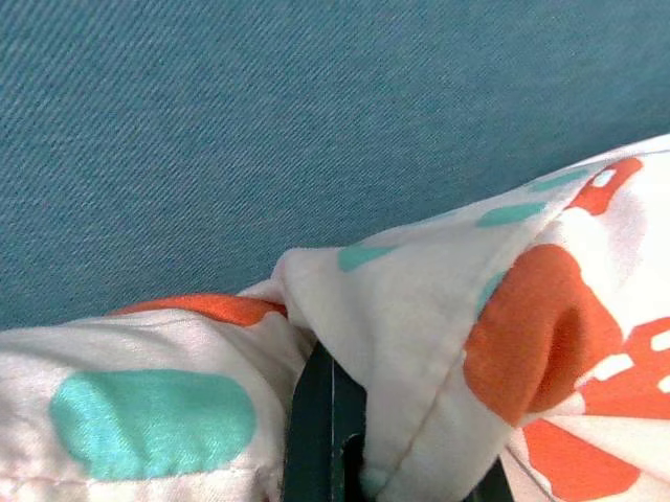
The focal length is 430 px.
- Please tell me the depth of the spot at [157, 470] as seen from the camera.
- About 6.1 cm.
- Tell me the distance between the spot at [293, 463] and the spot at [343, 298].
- About 2.7 cm.
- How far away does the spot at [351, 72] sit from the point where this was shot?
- About 12.8 cm.
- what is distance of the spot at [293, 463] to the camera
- About 6.1 cm.
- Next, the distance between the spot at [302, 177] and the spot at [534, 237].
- About 8.6 cm.
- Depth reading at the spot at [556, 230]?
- About 6.5 cm.
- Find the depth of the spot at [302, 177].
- About 13.6 cm.
